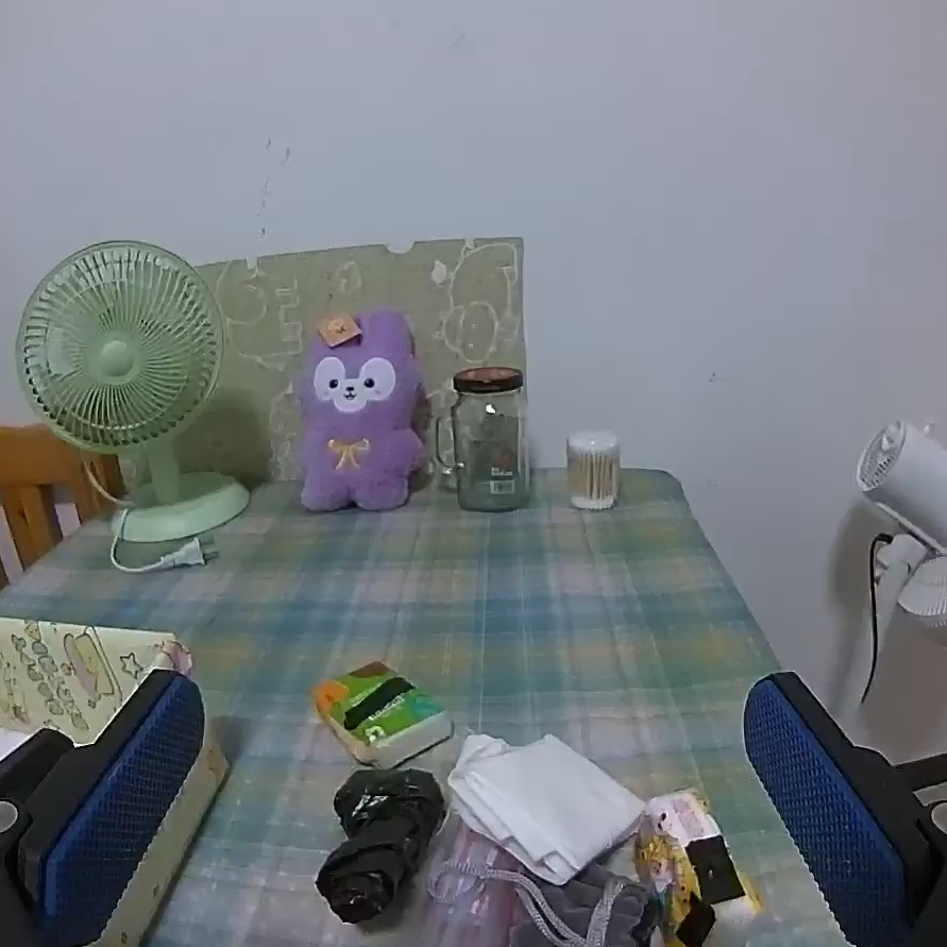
Because of the green fan, which side of the frame is the safe lane, left or right? -> Right
Scanning the photo from the right edge inward, does the green fan show up earlier than the purple plush toy? -> No
